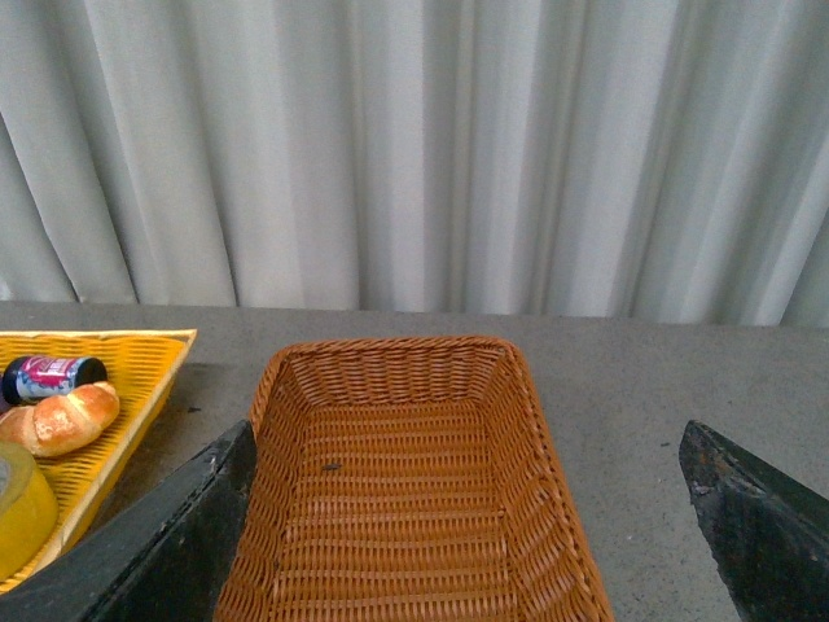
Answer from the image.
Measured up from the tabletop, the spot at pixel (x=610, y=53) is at 322 mm.
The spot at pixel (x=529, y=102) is 272 mm above the tabletop.
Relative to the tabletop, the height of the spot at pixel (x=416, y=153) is 215 mm.
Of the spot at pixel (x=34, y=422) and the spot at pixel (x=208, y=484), the spot at pixel (x=34, y=422) is lower.
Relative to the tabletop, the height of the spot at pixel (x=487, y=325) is 0 mm.
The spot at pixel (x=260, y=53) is 323 mm above the tabletop.
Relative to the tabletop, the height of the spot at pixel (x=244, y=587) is 32 mm.
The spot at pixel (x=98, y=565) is 290 mm above the tabletop.
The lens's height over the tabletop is 348 mm.
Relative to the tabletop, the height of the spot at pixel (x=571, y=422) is 0 mm.
